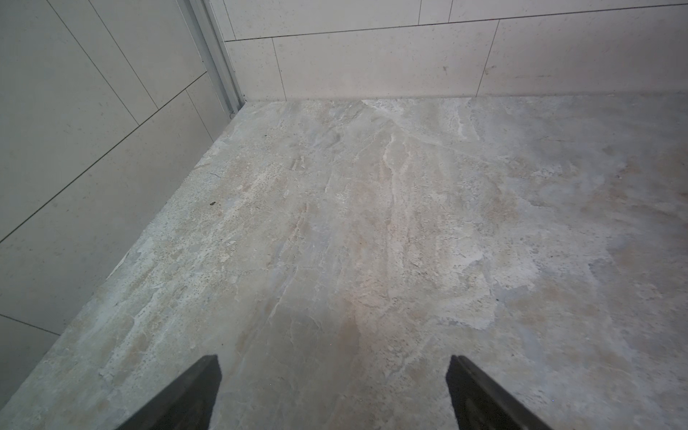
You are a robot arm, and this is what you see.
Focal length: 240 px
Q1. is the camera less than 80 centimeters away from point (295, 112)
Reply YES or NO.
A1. YES

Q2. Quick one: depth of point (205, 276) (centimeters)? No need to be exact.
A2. Depth: 20 centimeters.

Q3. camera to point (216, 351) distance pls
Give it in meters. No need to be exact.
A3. About 0.16 meters.

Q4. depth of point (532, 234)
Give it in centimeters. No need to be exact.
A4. About 21 centimeters from the camera.

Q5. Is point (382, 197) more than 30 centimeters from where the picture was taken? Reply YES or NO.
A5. NO

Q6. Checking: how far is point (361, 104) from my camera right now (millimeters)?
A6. I'd estimate 374 millimeters.

